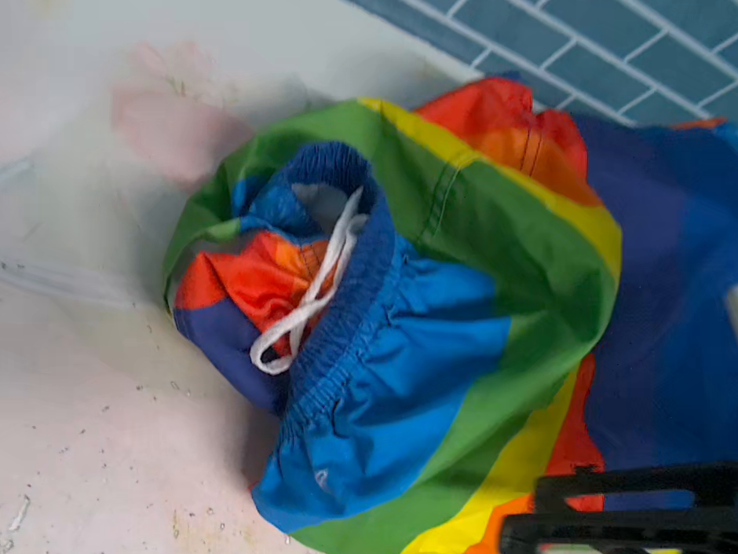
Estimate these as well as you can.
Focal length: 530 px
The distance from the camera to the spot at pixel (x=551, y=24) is 61.5 centimetres.
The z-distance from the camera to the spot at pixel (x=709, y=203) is 51.3 centimetres.
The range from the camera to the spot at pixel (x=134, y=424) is 26.1 centimetres.
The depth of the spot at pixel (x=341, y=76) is 47.9 centimetres.
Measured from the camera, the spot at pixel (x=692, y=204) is 51.0 centimetres away.
